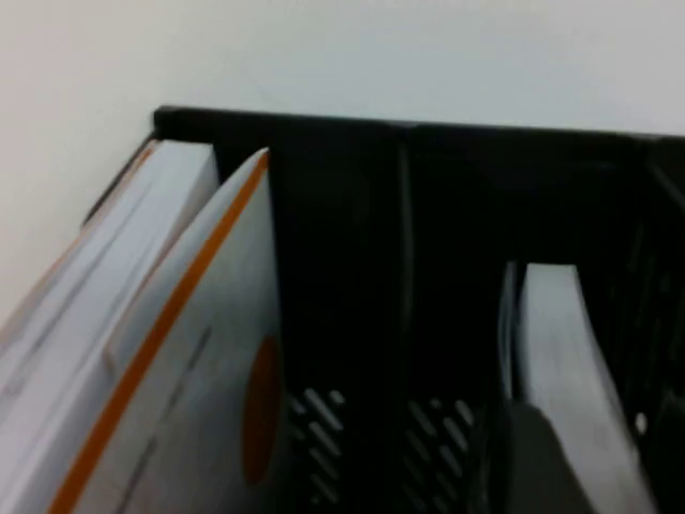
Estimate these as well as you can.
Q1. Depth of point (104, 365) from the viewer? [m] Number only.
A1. 0.115

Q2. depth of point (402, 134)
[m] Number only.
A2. 0.224

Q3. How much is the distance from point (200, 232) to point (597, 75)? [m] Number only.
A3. 0.153

